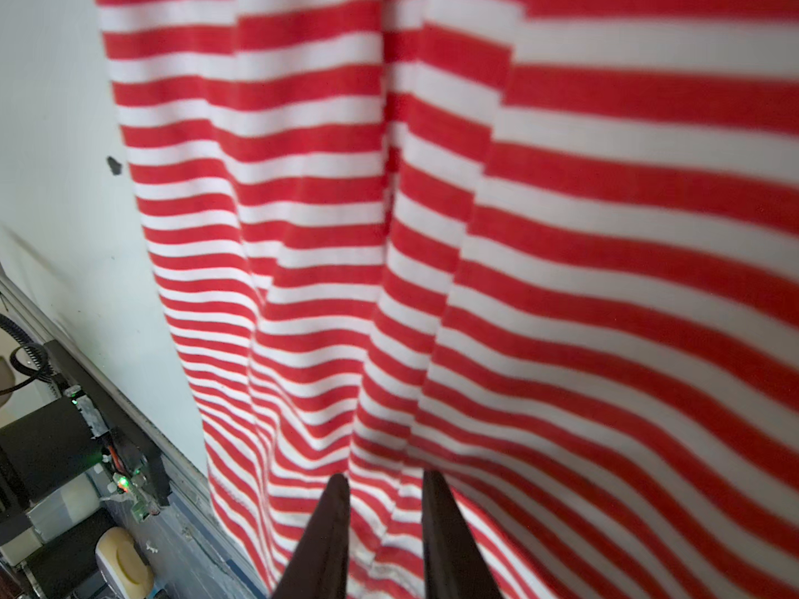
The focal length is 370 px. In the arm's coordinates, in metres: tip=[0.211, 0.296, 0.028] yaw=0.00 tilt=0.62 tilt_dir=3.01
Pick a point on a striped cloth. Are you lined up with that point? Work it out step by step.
Striped cloth: pixel (416, 243)
Spot straight below the gripper: (396, 471)
Error right in the image ~ 0.006 m
Error up in the image ~ 0.061 m
Image right, in the arm's axes = (cos(yaw), sin(yaw)) = (cos(0.00), sin(0.00)) = (1.000, 0.000)
Image up, in the arm's axes = (-sin(yaw), cos(yaw)) = (0.000, 1.000)
Move = error right * image right + error up * image up = 0.006 * (1.000, 0.000) + 0.061 * (0.000, 1.000) = (0.006, 0.061) m
Target = tip + move = (0.211, 0.296) + (0.006, 0.061) = (0.217, 0.357) m
Distance to move = sqrt(0.006**2 + 0.061**2) = 0.061 m
Lined up (within 0.02 m)? 0.061 >= 0.02, so no
